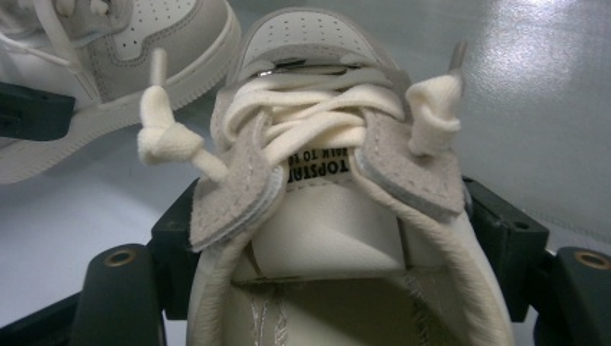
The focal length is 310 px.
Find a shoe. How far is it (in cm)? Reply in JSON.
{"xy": [342, 260], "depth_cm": 6.3}
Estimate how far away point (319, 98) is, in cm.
6.9
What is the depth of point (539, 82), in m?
0.193
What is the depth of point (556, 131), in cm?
17.4
